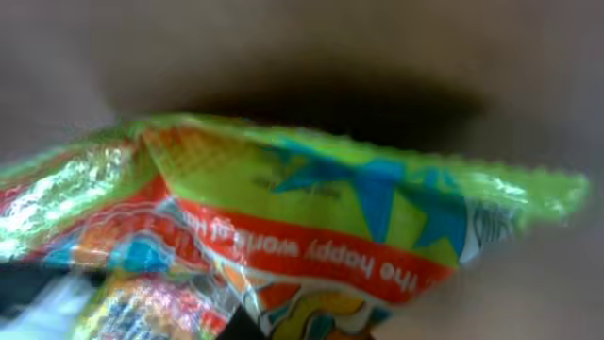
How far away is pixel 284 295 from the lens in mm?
67

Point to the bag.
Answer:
(311, 227)
